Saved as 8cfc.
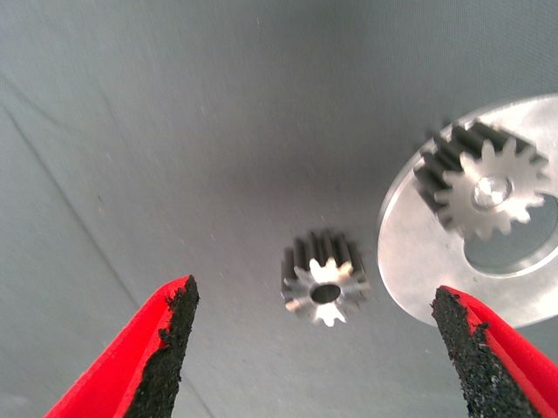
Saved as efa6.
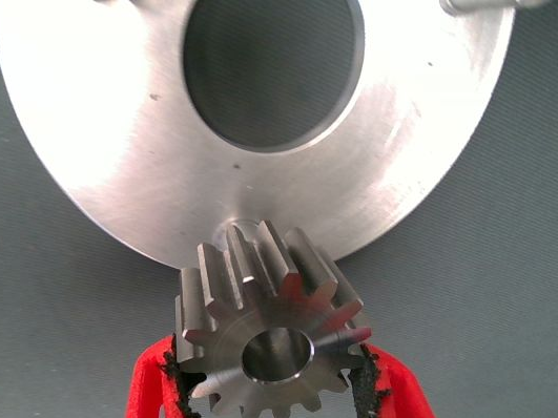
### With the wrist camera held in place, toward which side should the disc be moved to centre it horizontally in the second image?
Right.

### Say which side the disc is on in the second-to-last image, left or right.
Right.

